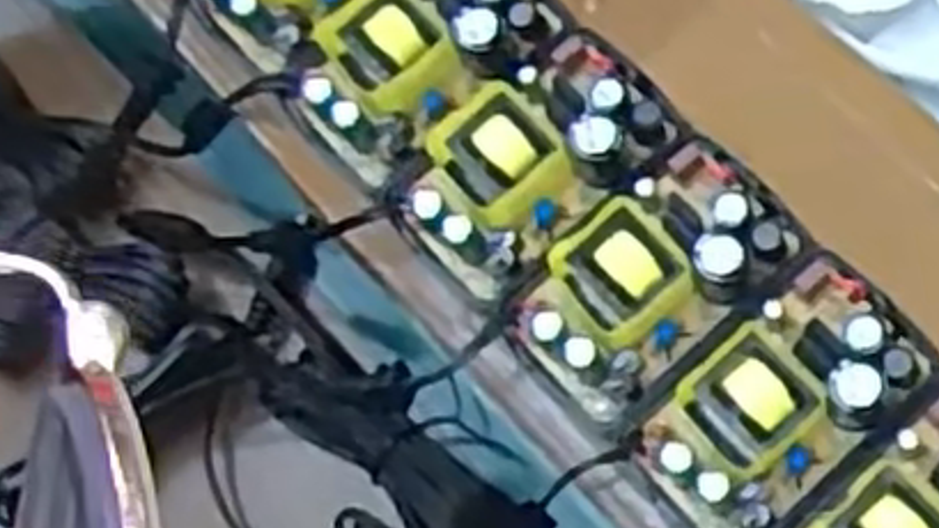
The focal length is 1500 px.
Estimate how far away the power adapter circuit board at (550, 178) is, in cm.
36.0
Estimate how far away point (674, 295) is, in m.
0.337
